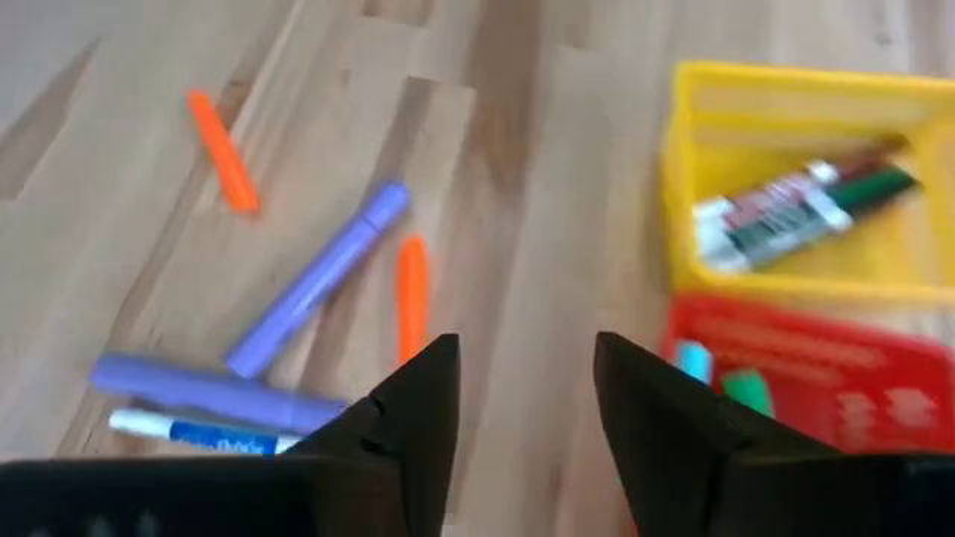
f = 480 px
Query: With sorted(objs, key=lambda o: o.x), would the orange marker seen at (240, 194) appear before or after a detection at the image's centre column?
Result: before
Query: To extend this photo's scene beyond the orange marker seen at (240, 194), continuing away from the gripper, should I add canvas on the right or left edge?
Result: left
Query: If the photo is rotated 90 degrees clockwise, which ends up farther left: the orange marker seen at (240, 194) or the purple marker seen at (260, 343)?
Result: the purple marker
